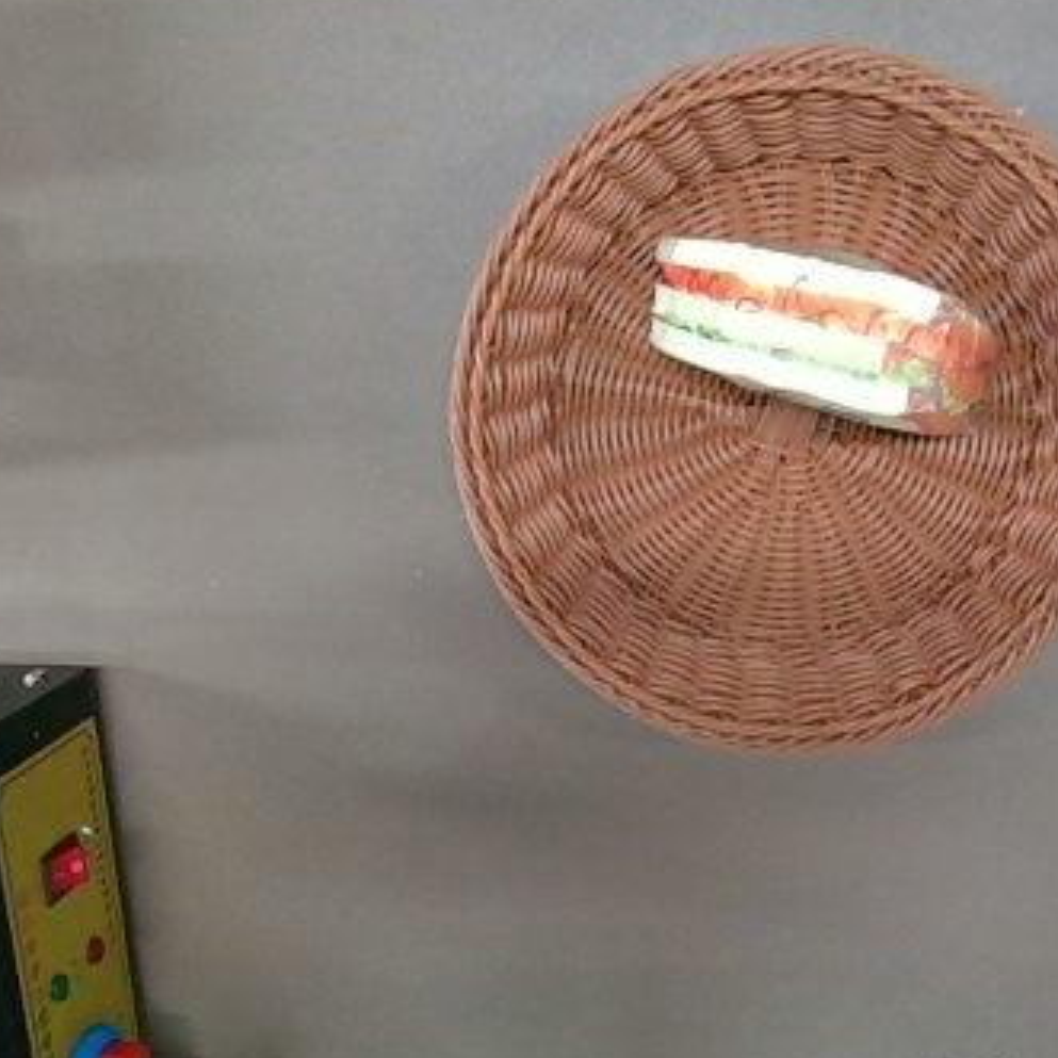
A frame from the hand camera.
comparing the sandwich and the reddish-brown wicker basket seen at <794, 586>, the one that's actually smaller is the sandwich.
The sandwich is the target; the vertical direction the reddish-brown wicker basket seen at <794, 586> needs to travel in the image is up.
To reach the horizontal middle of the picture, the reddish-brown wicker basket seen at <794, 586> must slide left.
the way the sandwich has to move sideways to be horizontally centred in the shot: left.
